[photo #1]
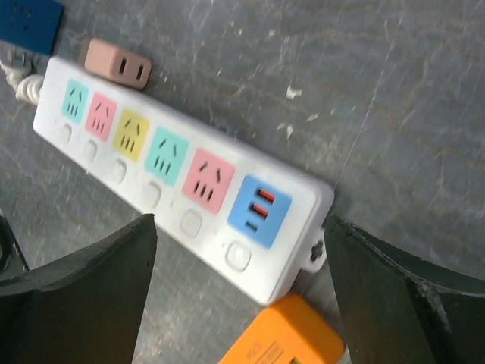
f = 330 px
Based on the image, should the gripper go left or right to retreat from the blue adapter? Right
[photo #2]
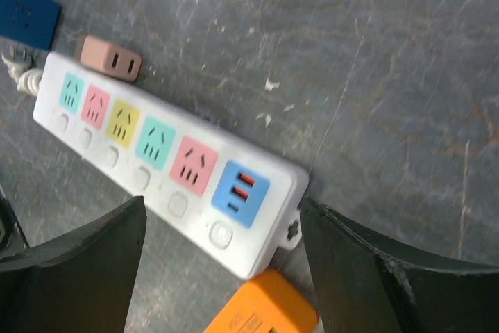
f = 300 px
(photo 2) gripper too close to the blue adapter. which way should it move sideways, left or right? Right
